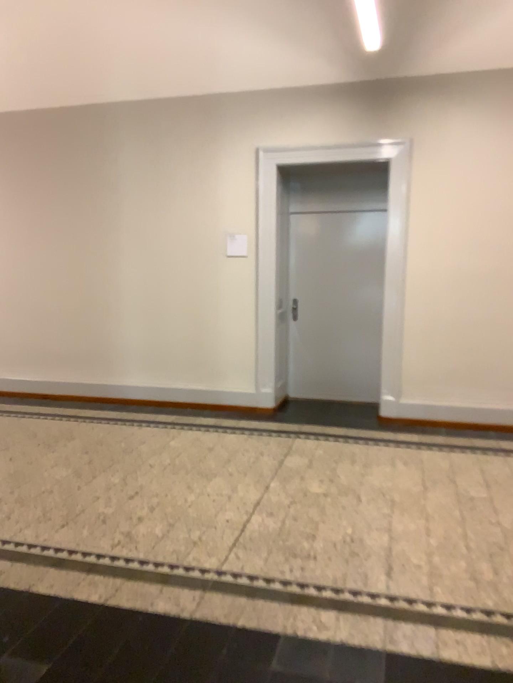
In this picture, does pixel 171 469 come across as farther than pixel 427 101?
No

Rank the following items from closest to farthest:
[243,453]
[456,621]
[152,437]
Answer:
[456,621]
[243,453]
[152,437]

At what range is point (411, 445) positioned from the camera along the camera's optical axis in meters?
4.61

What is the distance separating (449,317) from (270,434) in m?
1.87

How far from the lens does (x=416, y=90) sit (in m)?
4.90

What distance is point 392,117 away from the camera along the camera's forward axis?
4.95 m

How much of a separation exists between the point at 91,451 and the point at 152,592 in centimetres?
206

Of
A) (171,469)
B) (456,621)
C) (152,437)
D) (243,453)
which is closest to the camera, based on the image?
(456,621)

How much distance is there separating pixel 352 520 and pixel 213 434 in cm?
188

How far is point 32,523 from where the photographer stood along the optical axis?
3.25 meters

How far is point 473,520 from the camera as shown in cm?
329

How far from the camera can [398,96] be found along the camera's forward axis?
16.3 feet

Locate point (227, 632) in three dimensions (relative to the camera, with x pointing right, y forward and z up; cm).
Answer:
(-12, 231, -122)

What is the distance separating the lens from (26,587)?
2621 millimetres

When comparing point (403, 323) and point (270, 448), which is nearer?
point (270, 448)

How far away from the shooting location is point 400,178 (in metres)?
4.89

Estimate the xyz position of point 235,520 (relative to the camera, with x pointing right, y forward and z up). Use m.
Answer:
(-0.12, 3.29, -1.09)

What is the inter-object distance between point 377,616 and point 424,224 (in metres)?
3.42

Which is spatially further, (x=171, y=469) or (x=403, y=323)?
(x=403, y=323)

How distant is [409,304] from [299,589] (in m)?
3.01

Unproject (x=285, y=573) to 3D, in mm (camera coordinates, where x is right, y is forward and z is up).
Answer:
(148, 2742, -1167)

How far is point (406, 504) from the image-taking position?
11.5ft

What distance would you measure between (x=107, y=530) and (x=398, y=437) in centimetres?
264
